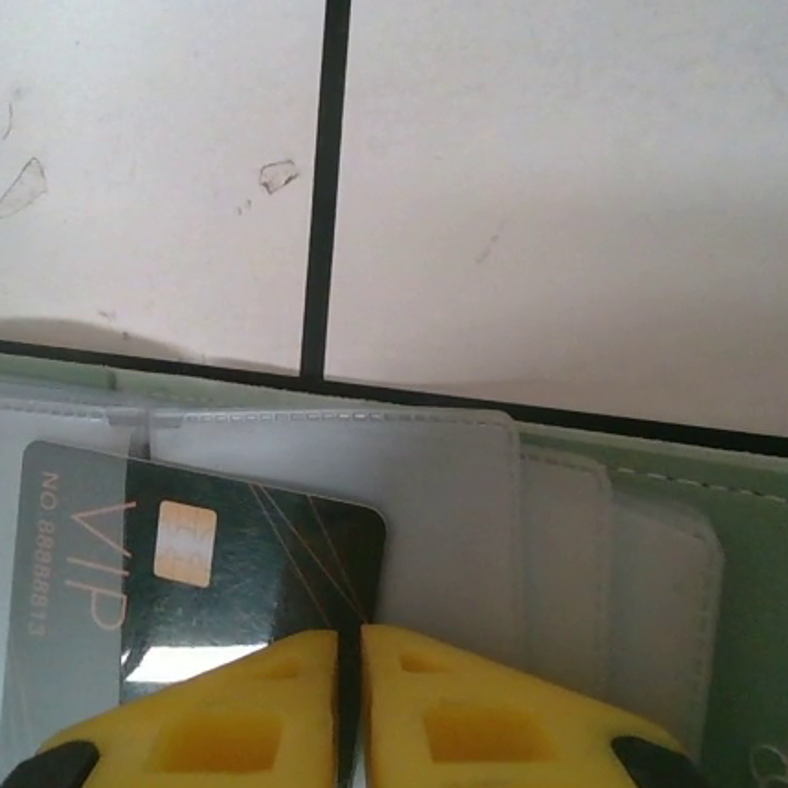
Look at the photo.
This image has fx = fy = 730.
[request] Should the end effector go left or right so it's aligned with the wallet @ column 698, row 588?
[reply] Right.
